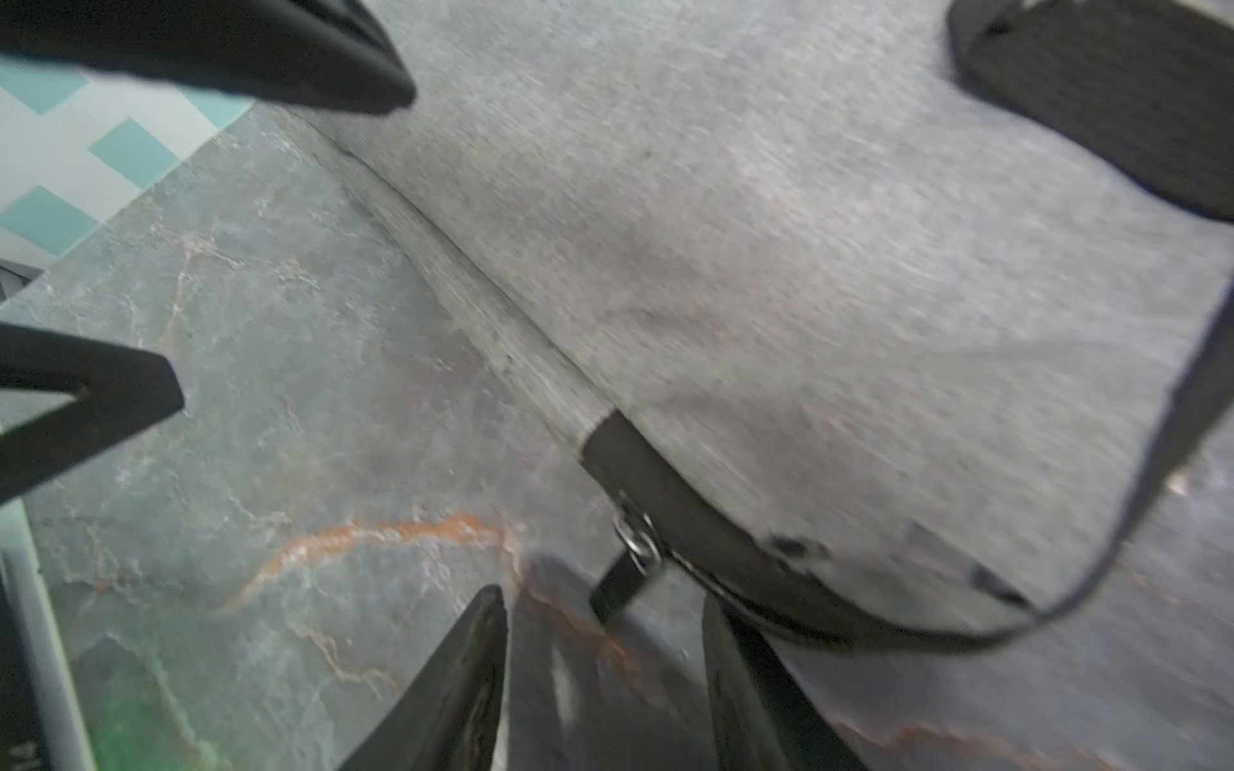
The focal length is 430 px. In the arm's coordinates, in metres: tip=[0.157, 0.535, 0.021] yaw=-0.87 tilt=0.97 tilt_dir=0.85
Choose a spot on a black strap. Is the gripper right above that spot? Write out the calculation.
Black strap: at (1116, 70)
Going straight down, the gripper lands at: (617, 625)
Offset right in the image ≈ 0.112 m
Offset up in the image ≈ 0.094 m
Image right, in the arm's axes = (cos(yaw), sin(yaw)) = (cos(-0.87), sin(-0.87)) = (0.645, -0.764)
Image up, in the arm's axes = (-sin(yaw), cos(yaw)) = (0.764, 0.645)
Move = offset right * image right + offset up * image up = 0.112 * (0.645, -0.764) + 0.094 * (0.764, 0.645) = (0.144, -0.025) m
Target = tip + move = (0.157, 0.535) + (0.144, -0.025) = (0.301, 0.510) m
Length of the move = sqrt(0.144^2 + (-0.025)^2) = 0.146 m
Lined up (within 0.02 m)? 0.146 >= 0.02, so no
